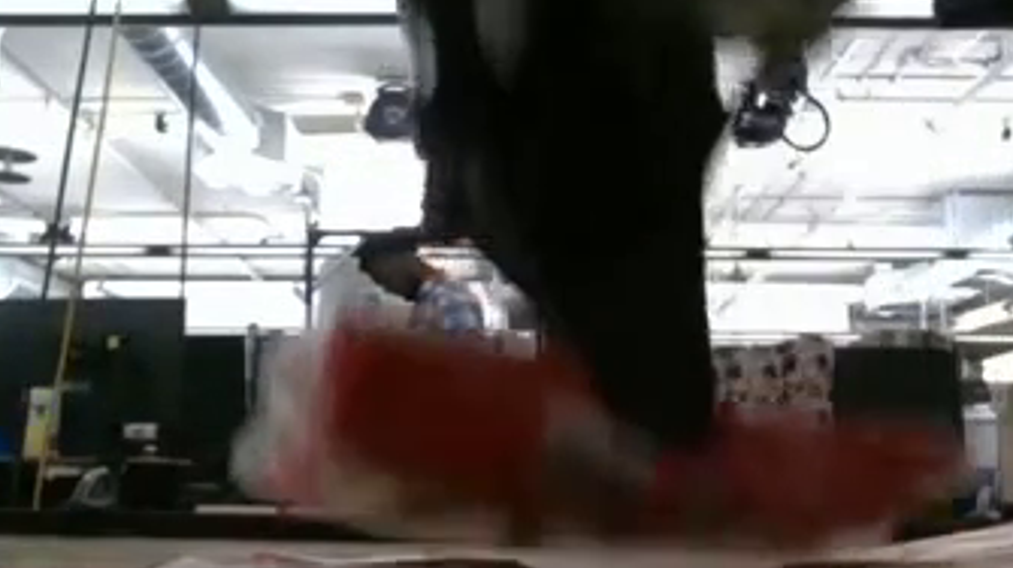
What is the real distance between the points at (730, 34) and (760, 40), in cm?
0.8
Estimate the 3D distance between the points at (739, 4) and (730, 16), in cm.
0.7
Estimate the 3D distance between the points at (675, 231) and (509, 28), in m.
0.079
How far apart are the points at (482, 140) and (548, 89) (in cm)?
3.4
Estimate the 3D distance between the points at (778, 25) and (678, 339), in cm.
9.6
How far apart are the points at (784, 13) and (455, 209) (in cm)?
11.3
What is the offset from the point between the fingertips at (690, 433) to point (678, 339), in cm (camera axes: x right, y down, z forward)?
-0.5, -2.1, -1.1
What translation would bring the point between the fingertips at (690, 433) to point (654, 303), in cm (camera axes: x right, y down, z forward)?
-1.0, -2.8, -1.4
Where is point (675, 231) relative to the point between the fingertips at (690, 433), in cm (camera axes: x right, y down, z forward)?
-0.6, -4.4, -1.5
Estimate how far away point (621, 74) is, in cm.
19.2
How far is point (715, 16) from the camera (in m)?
0.247
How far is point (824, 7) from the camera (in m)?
0.242
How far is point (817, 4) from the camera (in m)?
0.241
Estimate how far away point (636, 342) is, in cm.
21.3
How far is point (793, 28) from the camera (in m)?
0.254
